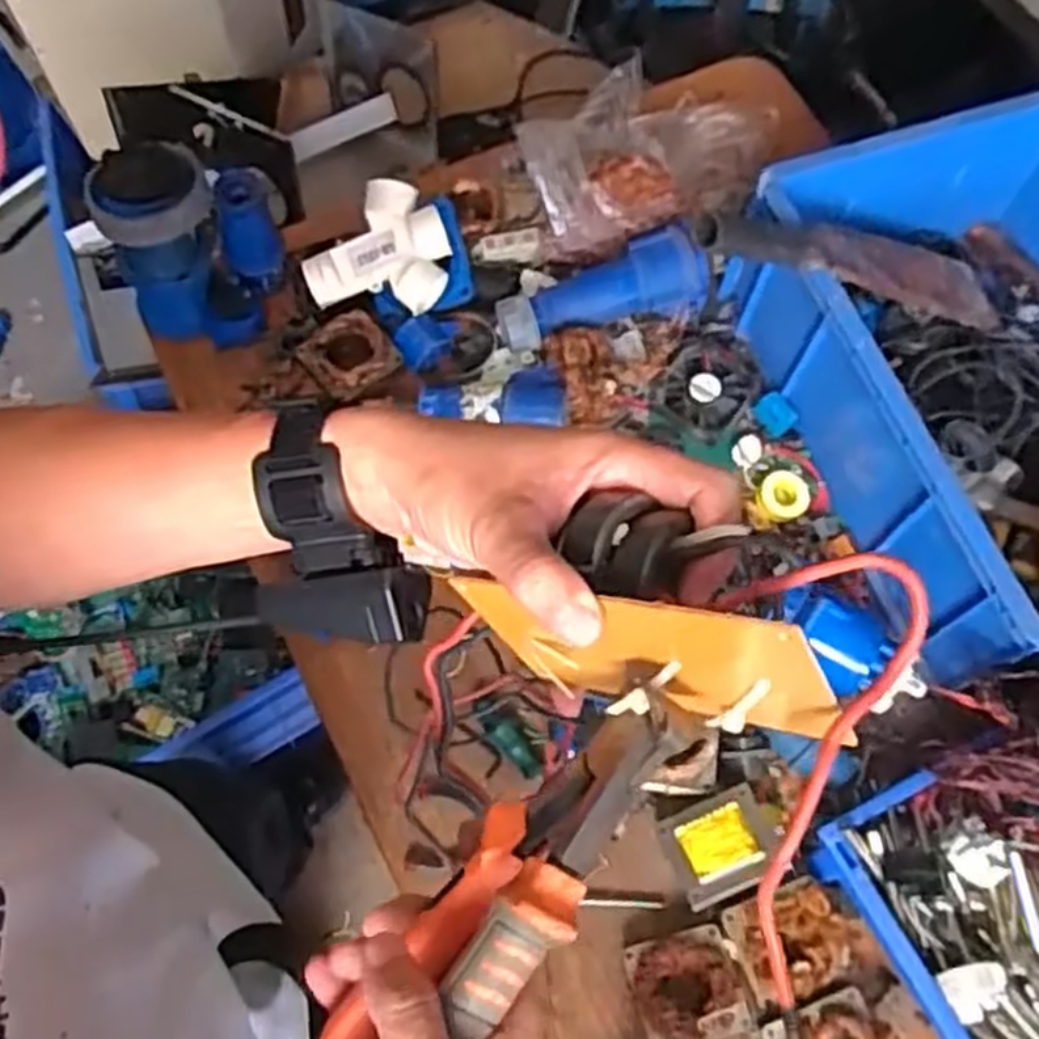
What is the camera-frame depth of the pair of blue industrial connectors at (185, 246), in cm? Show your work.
Edges: (178, 144), (178, 342)
Actual span parallel to the image plane: about 19.8 cm
Apparent span = 342 - 144 = 198 px
Focal length: about 980 px
Distance from the camera = focal length * actual span / apparent span = 980 * 19.8 / 198 = 98.0 cm
